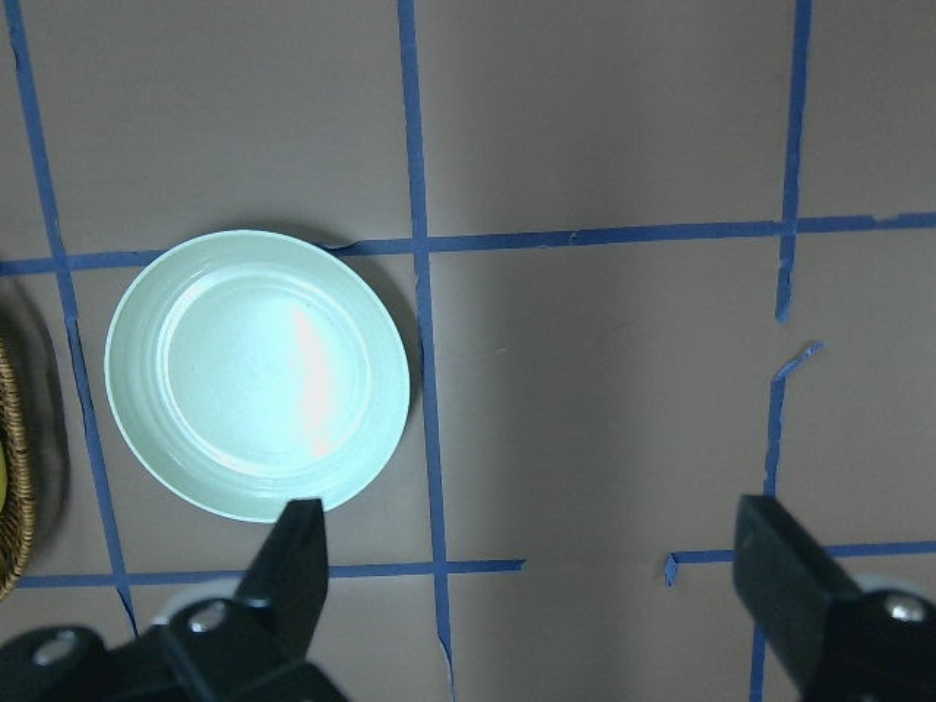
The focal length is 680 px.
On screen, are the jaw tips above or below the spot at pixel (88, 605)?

above

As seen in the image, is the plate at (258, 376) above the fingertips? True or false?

true

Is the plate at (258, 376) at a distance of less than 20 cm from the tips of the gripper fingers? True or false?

false

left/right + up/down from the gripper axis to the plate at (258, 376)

left: 16.7 cm, then down: 4.2 cm

